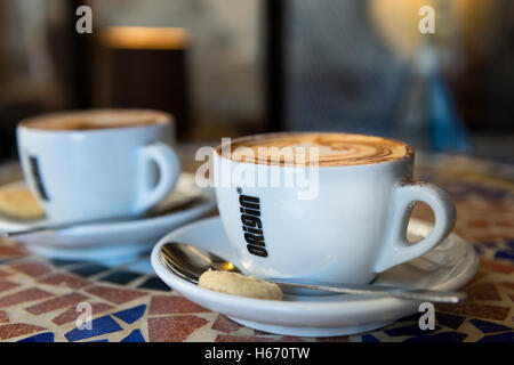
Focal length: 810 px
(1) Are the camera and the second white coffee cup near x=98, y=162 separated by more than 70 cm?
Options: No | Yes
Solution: No
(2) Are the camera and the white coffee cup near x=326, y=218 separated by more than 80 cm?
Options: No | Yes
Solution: No
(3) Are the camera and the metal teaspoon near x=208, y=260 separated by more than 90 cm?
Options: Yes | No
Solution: No
